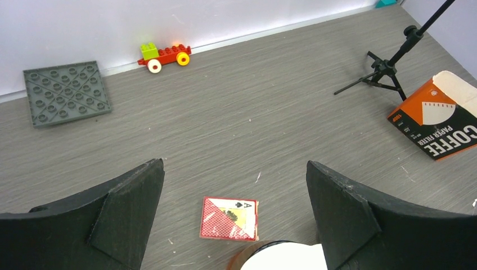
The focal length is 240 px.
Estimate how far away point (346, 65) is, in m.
0.62
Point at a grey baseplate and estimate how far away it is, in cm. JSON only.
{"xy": [65, 87], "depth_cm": 47.4}
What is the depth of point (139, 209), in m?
0.11
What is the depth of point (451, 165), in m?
0.52
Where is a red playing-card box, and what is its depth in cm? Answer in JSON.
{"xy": [229, 222], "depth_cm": 39.8}
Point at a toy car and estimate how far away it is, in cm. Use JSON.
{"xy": [156, 57], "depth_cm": 52.4}
